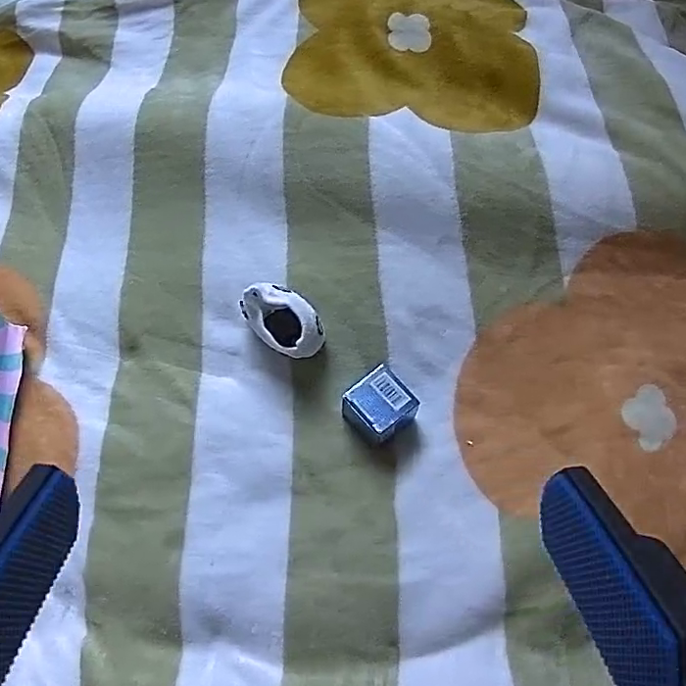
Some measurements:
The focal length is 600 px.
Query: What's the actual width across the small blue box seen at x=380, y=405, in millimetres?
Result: 40
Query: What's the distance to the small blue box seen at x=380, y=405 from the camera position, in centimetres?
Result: 34.7
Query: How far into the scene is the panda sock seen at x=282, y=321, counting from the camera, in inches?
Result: 14.6
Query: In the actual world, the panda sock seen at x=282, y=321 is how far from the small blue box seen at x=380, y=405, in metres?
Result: 0.079
